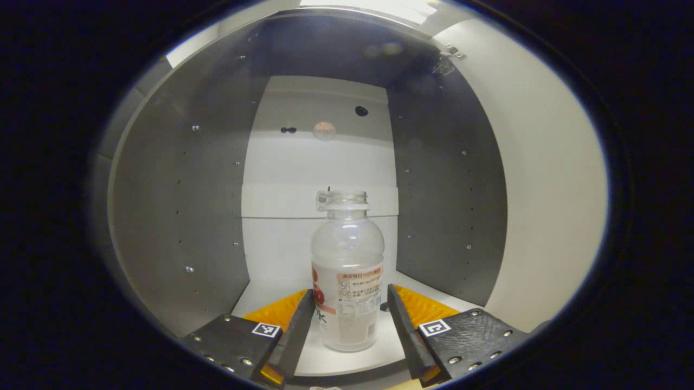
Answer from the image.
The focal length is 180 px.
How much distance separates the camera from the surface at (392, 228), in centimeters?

11.7 cm or so.

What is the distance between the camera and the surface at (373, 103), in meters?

0.127 m.

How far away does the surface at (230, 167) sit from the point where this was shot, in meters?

Close to 0.073 m.

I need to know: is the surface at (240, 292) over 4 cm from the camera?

yes

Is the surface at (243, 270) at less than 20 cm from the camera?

yes

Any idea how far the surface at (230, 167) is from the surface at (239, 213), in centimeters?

Looks like 3.2 cm.

